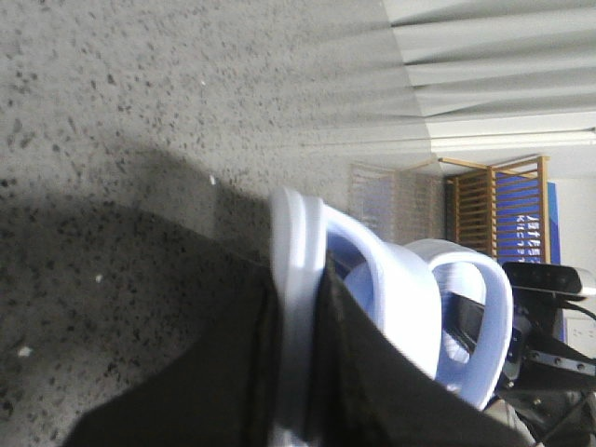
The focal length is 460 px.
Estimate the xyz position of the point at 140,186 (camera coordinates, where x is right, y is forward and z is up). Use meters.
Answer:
(-0.053, 0.154, 0.005)

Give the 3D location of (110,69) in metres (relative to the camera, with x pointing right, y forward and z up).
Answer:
(-0.058, 0.142, 0.041)

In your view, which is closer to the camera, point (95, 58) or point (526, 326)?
point (95, 58)

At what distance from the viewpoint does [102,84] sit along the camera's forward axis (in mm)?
139

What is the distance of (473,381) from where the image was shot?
30.5 centimetres

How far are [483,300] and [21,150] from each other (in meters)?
0.33

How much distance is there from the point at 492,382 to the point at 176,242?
0.24 metres

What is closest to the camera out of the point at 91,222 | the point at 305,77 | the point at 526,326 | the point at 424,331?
the point at 91,222

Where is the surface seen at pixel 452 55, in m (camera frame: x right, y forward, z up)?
(0.231, 0.694, 0.223)

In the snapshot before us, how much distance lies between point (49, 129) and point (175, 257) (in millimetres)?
66

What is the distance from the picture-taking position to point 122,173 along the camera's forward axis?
14.6cm

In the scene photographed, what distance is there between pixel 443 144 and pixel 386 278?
3.376 feet

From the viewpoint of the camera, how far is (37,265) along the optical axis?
11.8 centimetres

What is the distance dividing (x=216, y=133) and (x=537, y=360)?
0.969ft

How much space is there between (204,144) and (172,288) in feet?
0.20

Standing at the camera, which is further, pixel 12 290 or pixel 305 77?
pixel 305 77

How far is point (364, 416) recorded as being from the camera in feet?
0.20

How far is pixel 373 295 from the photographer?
183 millimetres

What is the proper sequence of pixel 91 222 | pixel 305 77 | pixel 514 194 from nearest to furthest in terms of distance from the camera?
pixel 91 222
pixel 305 77
pixel 514 194

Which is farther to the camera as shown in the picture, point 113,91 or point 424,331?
point 424,331

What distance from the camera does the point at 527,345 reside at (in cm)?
34.6

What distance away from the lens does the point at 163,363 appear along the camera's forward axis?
0.16 meters

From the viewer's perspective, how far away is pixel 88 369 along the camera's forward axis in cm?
13.3
